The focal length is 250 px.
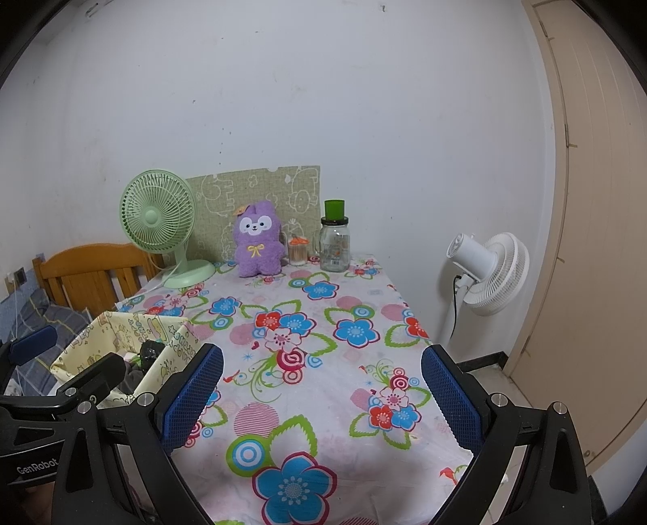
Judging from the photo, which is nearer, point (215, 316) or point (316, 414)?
point (316, 414)

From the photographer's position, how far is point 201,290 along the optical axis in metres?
0.588

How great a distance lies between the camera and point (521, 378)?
93.4 cm

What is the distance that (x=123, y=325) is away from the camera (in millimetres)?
305

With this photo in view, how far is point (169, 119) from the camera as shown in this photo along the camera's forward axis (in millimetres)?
565

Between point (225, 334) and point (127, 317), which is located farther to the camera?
point (225, 334)

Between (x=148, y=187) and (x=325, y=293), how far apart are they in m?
0.498

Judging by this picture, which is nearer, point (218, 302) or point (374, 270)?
point (218, 302)

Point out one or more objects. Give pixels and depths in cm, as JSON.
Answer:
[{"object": "jar", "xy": [335, 246], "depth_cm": 64.1}, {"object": "plush rabbit", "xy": [257, 242], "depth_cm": 64.0}]

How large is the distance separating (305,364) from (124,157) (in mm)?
884

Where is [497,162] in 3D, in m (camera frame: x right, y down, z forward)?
(0.667, -0.432, 0.691)

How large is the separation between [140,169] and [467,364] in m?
1.707

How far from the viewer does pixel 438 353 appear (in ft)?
0.309

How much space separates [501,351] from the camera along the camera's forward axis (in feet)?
3.646

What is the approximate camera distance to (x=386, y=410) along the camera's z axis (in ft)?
0.893

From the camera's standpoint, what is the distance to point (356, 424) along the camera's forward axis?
0.844 feet

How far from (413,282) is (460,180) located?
41.1 centimetres

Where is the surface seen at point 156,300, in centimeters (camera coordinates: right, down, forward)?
(-42.5, 6.1, 54.1)
